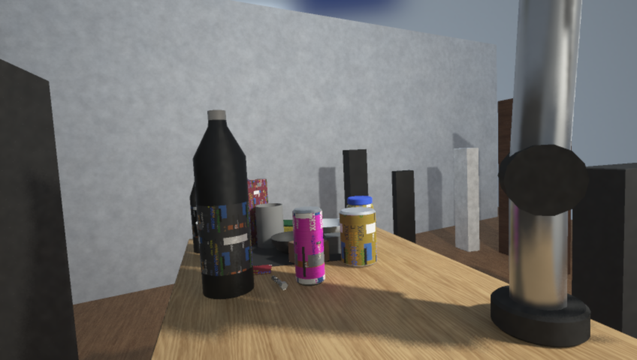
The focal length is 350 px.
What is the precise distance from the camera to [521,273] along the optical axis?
1.387 feet

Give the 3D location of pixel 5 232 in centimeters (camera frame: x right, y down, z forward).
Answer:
(-60.5, 10.2, 67.5)

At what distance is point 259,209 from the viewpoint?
2.831 feet

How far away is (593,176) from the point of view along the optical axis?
4.663ft

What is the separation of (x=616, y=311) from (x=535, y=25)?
1.52 metres

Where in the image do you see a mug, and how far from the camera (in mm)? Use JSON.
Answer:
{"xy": [268, 223], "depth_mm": 859}

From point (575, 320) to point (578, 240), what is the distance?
4.560ft

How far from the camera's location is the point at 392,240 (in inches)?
35.05

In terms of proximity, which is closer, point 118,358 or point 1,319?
point 1,319

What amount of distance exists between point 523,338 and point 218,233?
44.1cm

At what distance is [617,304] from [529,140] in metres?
1.44

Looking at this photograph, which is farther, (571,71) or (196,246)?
(196,246)

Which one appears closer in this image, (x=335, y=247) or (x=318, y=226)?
(x=318, y=226)

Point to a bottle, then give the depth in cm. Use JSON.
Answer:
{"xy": [222, 212], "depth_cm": 56.2}

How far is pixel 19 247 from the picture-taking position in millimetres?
717

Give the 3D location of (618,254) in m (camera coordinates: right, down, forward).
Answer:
(1.163, 0.290, 1.352)

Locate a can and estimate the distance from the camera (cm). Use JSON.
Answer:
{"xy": [358, 236], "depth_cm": 68.4}

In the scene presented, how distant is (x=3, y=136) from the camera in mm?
690

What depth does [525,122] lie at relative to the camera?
1.335 ft

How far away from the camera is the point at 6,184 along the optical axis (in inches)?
27.11
